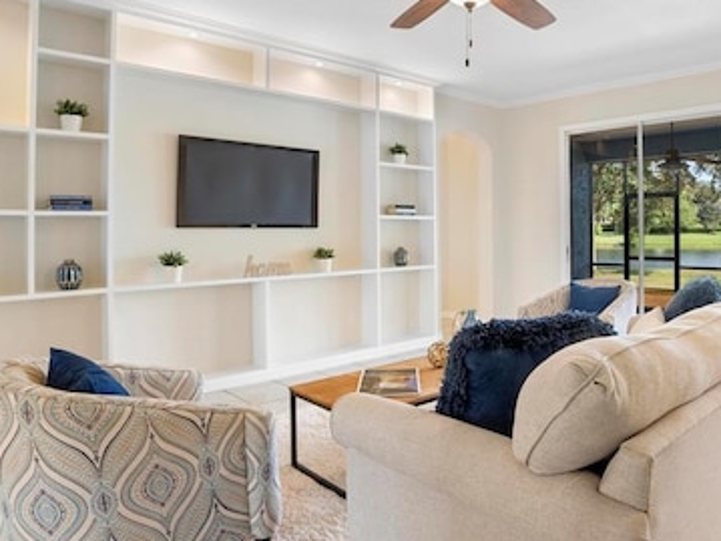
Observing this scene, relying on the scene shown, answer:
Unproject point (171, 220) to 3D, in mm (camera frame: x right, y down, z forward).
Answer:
(-1375, -400, 4345)

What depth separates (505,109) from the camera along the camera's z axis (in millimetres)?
6395

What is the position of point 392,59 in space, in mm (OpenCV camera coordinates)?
(306, -1901, 4787)

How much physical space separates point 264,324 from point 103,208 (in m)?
1.47

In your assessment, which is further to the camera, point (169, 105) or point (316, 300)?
point (316, 300)

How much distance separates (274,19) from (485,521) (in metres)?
3.66

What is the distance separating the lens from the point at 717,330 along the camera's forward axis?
4.81 ft

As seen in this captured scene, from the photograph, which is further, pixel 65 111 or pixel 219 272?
pixel 219 272

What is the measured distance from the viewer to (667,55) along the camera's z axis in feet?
14.3

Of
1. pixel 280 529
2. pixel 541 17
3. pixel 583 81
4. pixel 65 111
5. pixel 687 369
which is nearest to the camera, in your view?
pixel 687 369

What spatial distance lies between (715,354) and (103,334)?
369 cm

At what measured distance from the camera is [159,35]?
4201 mm

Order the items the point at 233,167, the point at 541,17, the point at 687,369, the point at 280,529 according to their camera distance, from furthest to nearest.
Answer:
the point at 233,167, the point at 541,17, the point at 280,529, the point at 687,369

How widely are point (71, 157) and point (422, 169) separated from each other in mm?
3018

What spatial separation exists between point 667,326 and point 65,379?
1.91 meters

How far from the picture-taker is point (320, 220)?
5.12 meters

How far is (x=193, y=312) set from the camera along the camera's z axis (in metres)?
4.53

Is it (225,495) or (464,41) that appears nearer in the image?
(225,495)

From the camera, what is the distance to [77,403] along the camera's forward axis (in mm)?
1742

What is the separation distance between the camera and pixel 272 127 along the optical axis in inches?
187

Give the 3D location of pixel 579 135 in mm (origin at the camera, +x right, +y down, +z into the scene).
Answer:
(2466, -1513, 5779)

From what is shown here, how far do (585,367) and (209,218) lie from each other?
3.73 meters

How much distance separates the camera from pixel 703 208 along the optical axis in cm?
477
